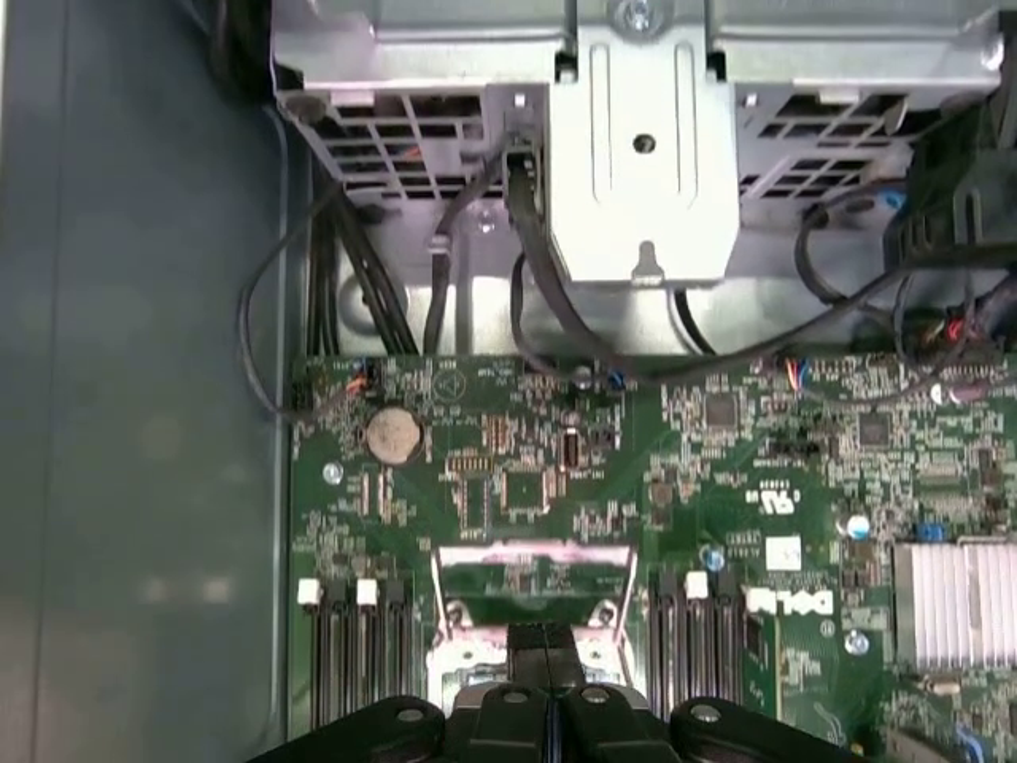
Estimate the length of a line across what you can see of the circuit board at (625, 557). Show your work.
True size ≈ 22.6 cm
Endpoints: (291, 557), (893, 557)
Size in the image = 893 − 291 = 602 px
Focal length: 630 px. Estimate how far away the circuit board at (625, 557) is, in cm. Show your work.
Depth = focal length × true size / size in the image = 630 × 22.6 / 602 = 23.7 cm
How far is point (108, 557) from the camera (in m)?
0.137
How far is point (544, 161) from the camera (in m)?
0.171
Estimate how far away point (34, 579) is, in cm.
11.7
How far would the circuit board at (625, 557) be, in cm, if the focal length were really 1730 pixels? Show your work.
Depth = focal length × true size / size in the image = 1730 × 22.6 / 602 = 64.9 cm
